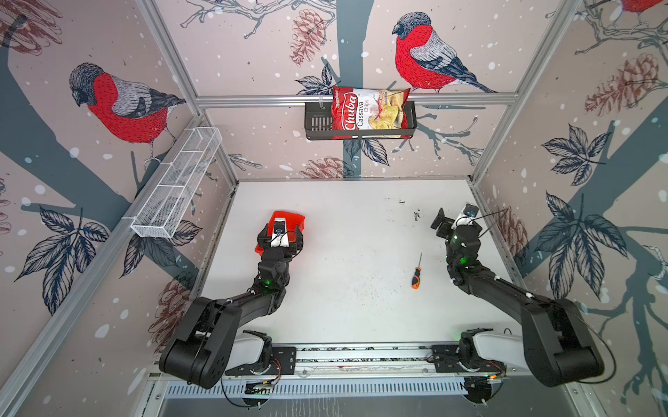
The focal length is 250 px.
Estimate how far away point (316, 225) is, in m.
1.055
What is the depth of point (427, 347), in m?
0.779
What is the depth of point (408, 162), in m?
1.215
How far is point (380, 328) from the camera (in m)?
0.809
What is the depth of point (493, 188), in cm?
114.1
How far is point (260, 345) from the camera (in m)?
0.631
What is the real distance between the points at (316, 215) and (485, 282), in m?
0.684
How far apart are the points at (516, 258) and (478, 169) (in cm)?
43.7
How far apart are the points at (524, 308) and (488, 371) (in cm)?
40.9
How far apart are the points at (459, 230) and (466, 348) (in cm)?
30.8
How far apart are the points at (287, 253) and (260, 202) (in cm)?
46.2
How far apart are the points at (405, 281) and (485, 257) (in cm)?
33.5
